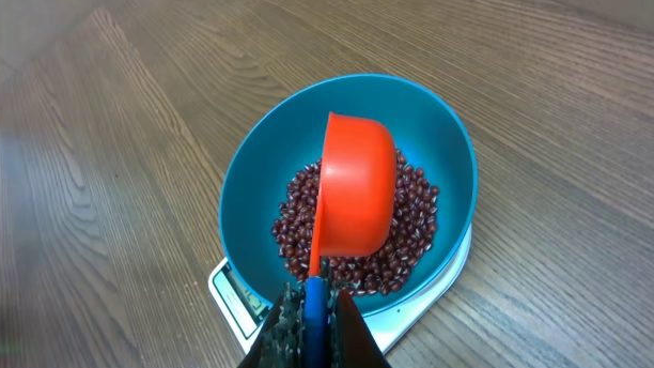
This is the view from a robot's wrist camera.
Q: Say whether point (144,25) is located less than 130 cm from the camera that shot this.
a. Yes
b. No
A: a. Yes
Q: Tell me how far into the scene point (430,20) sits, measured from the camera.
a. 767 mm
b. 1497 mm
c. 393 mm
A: c. 393 mm
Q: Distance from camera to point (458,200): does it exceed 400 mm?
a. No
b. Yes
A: a. No
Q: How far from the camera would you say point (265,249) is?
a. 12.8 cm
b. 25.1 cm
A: b. 25.1 cm
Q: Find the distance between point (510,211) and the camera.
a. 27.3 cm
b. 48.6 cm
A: a. 27.3 cm
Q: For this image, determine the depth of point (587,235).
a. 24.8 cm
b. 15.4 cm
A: a. 24.8 cm
